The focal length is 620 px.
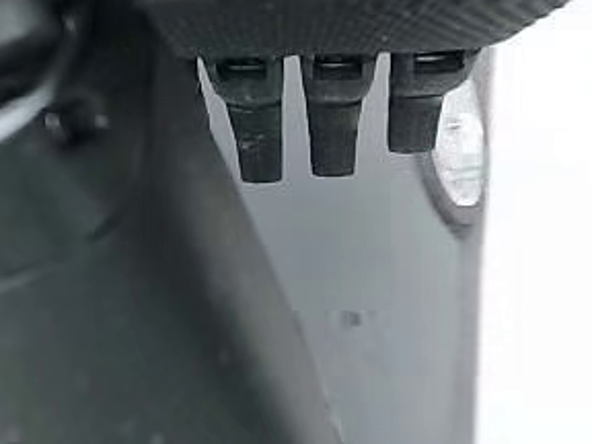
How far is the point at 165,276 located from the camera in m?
0.064

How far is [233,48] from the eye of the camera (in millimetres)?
80

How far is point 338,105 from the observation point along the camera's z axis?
5.18 inches

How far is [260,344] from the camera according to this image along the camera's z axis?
3.03 inches

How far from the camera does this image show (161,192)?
63 mm

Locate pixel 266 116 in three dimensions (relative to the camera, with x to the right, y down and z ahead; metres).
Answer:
(-0.007, -0.023, 0.134)

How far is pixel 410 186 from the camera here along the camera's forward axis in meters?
0.548

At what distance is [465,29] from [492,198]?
0.555 metres

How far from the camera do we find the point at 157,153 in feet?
0.206

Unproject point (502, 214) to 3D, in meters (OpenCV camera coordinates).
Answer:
(0.191, -0.007, 0.593)

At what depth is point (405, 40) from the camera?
0.263 feet

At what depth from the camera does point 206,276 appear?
0.069m

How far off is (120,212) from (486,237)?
22.28 inches

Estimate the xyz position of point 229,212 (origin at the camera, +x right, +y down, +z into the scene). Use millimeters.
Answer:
(-8, -1, 75)

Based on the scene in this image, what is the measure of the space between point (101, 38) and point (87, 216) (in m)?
0.017

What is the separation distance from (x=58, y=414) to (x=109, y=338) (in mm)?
11

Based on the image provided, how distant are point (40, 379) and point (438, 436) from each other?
487mm

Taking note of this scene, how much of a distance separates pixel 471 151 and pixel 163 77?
0.607 metres
